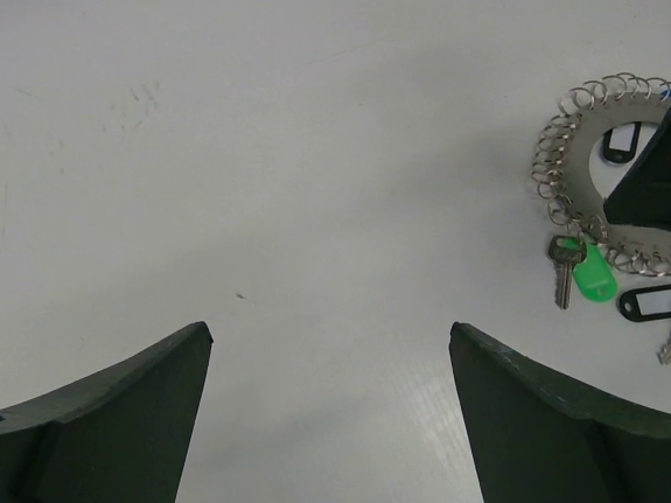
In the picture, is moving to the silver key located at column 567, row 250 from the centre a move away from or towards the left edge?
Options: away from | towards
away from
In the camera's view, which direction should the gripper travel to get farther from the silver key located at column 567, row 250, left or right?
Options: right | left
left
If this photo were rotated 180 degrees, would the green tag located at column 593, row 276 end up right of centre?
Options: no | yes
no
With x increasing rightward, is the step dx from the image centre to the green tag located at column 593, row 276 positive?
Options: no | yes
yes
